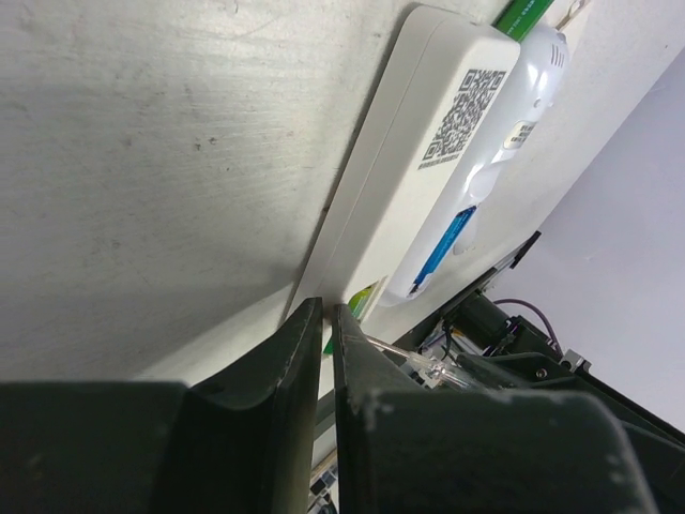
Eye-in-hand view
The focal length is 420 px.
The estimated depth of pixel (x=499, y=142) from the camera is 16.3 centimetres.
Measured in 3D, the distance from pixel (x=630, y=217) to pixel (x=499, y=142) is 68.1 centimetres.
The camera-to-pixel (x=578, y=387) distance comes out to 23.9 centimetres.
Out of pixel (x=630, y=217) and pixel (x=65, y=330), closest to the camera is pixel (x=65, y=330).
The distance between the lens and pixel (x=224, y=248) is 11.1 centimetres.
